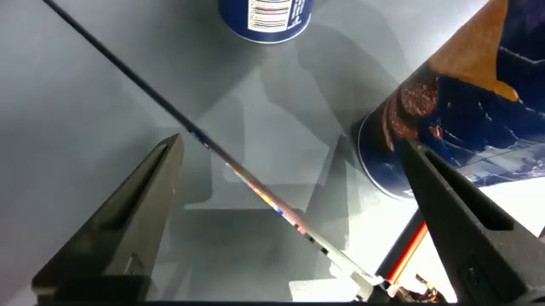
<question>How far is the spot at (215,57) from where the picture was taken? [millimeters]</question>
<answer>Somewhere near 182 mm.</answer>
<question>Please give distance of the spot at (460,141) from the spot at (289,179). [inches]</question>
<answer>It's about 3.4 in.</answer>
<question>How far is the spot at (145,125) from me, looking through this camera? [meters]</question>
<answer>About 0.165 m from the camera.</answer>
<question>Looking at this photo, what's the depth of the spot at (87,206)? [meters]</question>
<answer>I'd say 0.149 m.</answer>
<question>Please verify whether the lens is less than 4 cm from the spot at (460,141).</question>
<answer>no</answer>
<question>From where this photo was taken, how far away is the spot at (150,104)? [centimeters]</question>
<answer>It's 16.9 cm away.</answer>
